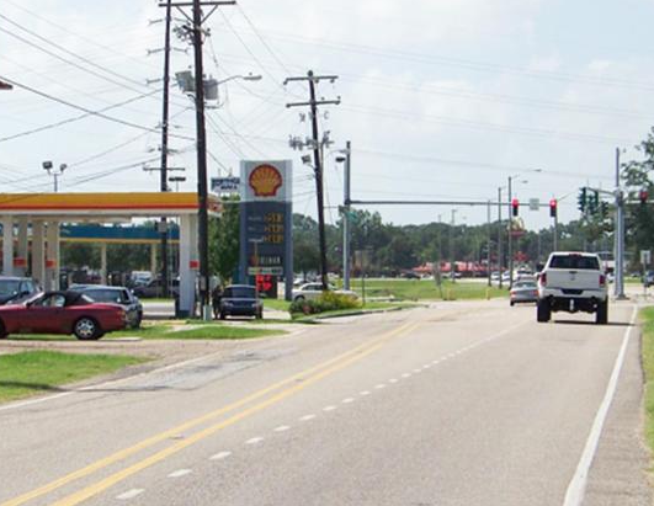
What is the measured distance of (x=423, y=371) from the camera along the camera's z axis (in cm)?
2874

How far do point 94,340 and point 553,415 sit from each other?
23.0 meters

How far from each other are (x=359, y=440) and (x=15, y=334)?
86.3 feet

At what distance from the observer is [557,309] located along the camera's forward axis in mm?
52005

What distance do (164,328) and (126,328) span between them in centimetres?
335

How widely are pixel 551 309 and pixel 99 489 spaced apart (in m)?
40.0

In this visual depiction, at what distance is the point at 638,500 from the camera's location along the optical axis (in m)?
12.9

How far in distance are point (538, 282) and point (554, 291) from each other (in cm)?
117

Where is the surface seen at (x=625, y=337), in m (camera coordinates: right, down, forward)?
(8.30, 2.37, 42.04)

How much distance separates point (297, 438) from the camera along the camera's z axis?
55.6 ft

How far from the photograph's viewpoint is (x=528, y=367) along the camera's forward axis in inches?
1165

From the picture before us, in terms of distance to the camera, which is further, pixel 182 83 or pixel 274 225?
pixel 274 225

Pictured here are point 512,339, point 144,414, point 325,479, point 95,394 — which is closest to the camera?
point 325,479

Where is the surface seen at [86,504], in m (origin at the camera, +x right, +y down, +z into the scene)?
(-1.93, 2.02, 11.89)

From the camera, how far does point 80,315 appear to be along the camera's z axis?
41159mm

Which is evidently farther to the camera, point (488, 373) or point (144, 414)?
point (488, 373)

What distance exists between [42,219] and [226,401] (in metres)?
50.5

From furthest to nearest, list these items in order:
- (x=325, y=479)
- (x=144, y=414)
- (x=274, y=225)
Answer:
1. (x=274, y=225)
2. (x=144, y=414)
3. (x=325, y=479)

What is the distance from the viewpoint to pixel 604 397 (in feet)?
76.5

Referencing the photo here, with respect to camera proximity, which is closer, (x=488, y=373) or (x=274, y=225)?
(x=488, y=373)

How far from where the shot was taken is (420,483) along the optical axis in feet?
44.3

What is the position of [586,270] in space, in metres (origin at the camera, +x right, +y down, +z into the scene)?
(8.73, 0.58, 50.63)

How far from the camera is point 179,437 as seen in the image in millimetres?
16912
